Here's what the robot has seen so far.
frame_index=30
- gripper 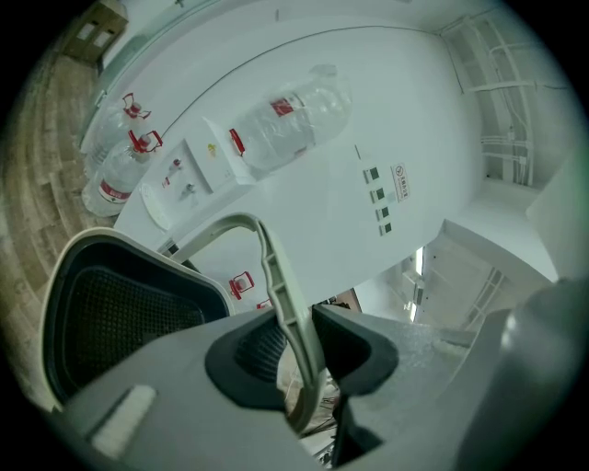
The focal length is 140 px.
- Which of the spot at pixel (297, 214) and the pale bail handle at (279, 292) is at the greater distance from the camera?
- The spot at pixel (297, 214).
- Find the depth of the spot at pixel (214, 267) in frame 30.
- Approximately 865 millimeters.
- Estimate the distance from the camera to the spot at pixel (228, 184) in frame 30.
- Approximately 405 millimeters.
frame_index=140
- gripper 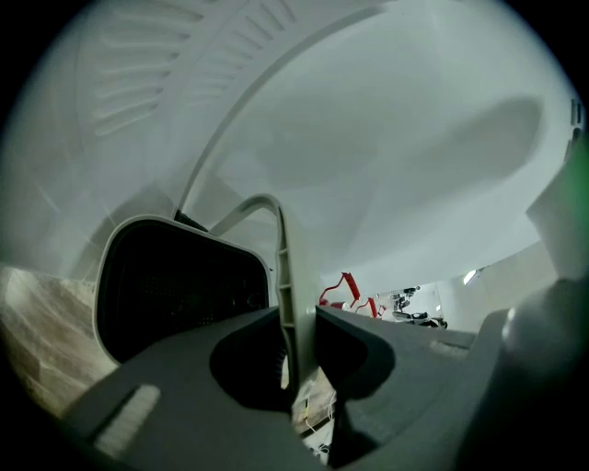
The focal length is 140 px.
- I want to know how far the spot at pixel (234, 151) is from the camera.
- Approximately 225 millimeters.
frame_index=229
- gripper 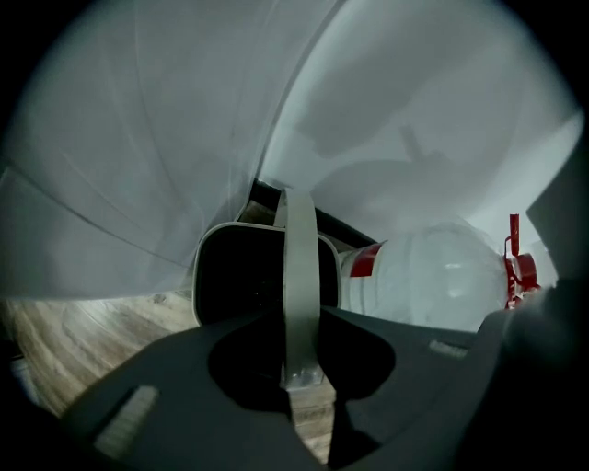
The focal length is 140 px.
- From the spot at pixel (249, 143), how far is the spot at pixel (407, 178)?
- Approximately 303 millimeters.
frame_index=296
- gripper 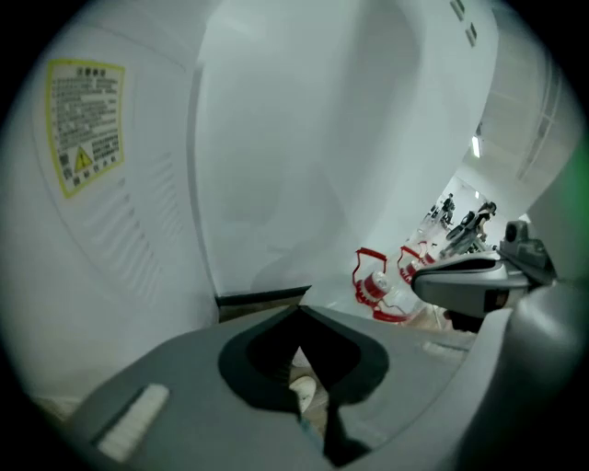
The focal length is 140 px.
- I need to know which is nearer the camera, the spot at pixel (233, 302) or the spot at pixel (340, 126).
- The spot at pixel (340, 126).
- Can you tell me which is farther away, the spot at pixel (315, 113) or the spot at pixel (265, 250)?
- The spot at pixel (265, 250).
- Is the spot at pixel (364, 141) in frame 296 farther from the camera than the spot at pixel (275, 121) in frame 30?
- No.
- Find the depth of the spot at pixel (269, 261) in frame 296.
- Approximately 441 millimeters.
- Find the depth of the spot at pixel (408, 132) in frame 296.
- Approximately 247 millimeters.
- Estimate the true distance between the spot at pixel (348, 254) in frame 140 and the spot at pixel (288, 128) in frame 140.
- Approximately 390 millimeters.
